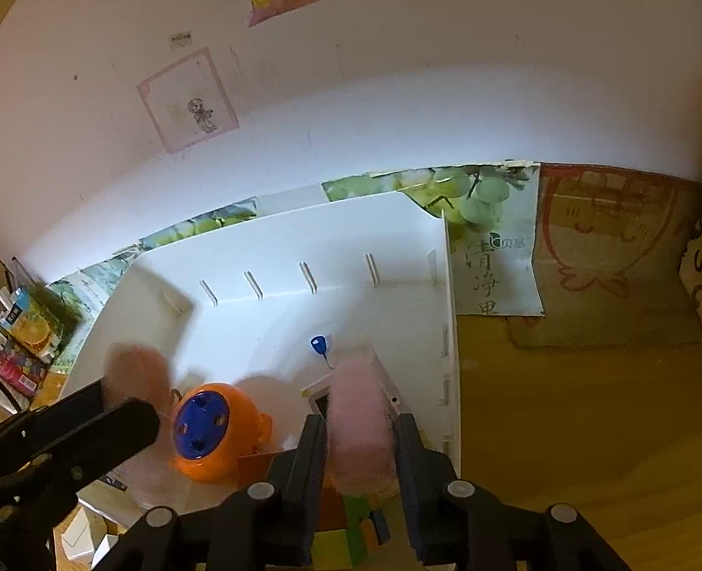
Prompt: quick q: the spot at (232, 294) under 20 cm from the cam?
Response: Nope

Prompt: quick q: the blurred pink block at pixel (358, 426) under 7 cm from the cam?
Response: Nope

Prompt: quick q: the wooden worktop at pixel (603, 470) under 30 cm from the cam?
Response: Yep

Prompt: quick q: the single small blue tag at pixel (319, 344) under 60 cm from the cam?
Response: Yep

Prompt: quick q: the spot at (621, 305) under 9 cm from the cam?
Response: Nope

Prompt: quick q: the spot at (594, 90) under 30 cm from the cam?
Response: Yep

